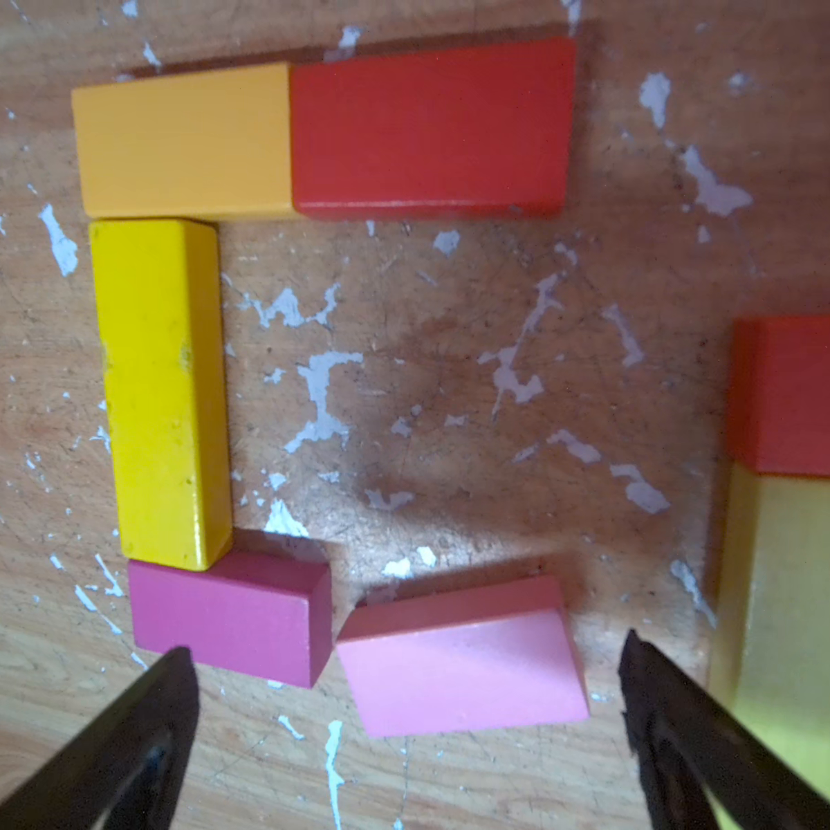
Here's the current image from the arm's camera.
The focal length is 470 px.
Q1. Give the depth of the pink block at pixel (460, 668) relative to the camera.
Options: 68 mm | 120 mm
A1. 120 mm

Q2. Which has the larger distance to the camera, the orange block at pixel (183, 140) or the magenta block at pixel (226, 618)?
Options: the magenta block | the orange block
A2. the magenta block

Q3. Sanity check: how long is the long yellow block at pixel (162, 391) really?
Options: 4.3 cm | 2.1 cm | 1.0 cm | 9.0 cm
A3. 9.0 cm

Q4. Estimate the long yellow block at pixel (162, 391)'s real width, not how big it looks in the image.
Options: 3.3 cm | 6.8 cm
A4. 3.3 cm

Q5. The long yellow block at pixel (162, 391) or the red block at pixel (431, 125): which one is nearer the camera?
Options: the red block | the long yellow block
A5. the red block

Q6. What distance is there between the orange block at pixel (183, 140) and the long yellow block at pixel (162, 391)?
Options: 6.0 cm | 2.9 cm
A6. 6.0 cm

